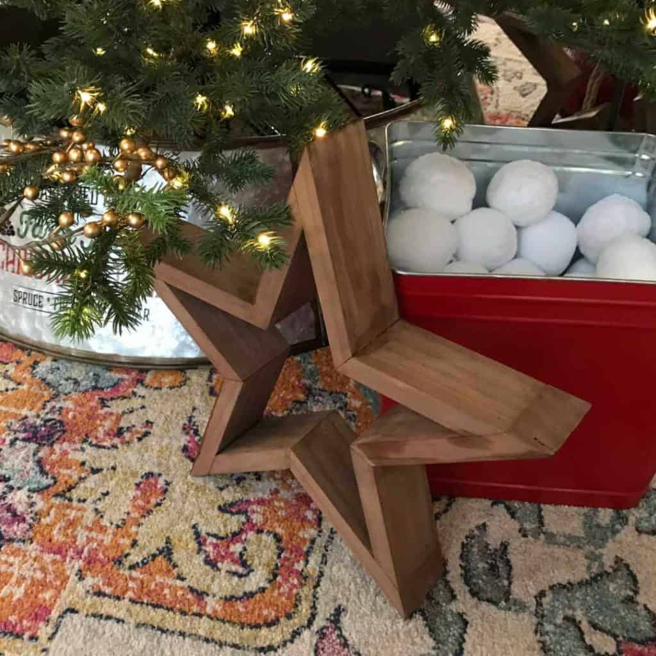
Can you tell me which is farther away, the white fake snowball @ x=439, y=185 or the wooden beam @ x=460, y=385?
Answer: The white fake snowball is further away.
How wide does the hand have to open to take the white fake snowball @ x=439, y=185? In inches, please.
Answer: roughly 2.9 in
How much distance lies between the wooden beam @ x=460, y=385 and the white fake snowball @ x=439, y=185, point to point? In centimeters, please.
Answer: 24.9 cm or so.
